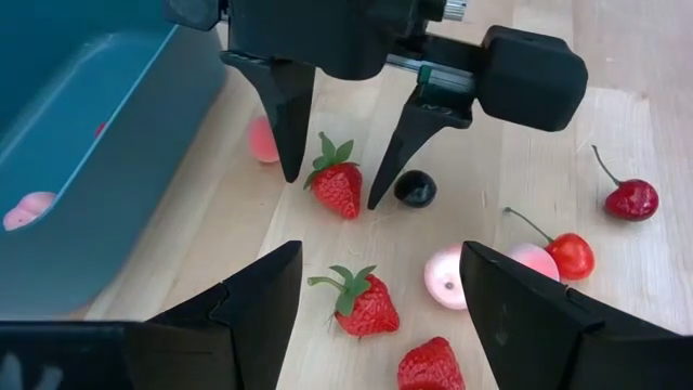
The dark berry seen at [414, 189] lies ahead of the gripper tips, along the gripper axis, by 10.4 centimetres.
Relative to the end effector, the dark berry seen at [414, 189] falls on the right.
